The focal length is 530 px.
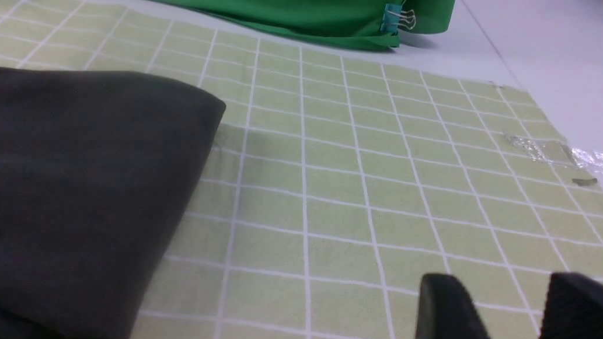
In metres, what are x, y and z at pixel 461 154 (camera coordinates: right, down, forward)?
(0.150, -0.014, 0.493)

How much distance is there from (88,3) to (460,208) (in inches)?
17.64

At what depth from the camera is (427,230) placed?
1.269ft

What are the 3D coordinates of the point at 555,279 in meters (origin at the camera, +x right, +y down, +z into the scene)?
(0.051, 0.022, 0.105)

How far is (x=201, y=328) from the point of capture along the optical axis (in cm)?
27.8

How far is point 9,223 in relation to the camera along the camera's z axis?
0.260 meters

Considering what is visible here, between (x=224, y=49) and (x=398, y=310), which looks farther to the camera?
(x=224, y=49)

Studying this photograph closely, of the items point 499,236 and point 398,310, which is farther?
point 499,236

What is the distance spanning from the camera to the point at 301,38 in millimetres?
642

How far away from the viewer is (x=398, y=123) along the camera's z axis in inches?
20.28

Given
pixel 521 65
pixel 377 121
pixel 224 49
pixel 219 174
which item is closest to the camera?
pixel 219 174

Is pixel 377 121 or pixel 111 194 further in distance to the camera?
pixel 377 121

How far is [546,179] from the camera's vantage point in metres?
0.489

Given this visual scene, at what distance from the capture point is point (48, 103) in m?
0.347

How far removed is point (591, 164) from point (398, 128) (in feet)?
0.673

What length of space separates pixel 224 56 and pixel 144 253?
319 millimetres

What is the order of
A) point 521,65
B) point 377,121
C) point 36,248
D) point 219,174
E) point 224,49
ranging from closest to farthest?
1. point 36,248
2. point 219,174
3. point 377,121
4. point 224,49
5. point 521,65

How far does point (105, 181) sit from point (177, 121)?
81 millimetres

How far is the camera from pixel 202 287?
30.0 centimetres

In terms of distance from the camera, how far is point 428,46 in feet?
2.374

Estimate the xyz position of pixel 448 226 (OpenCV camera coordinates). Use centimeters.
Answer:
(11.1, 4.3, 39.6)

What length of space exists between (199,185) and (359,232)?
0.117 m

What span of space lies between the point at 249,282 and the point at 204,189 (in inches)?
3.49
